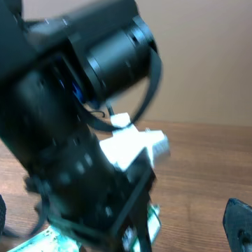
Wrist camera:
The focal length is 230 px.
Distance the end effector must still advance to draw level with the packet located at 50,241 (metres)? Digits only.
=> 0.110
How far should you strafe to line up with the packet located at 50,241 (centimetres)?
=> left: 7.5
